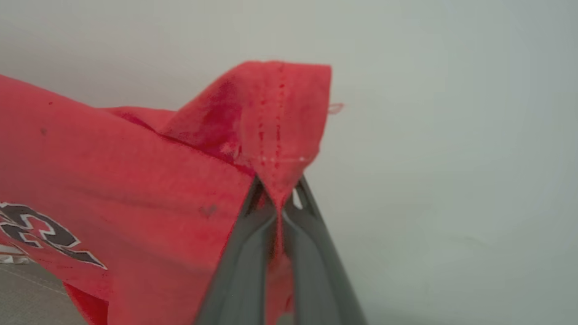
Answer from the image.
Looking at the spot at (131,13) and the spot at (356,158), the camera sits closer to the spot at (131,13).
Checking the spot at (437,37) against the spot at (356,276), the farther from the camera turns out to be the spot at (356,276).
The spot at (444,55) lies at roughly 20.6 cm from the camera.
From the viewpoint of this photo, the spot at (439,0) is 18.7 cm away.
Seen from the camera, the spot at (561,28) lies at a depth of 18.8 cm.
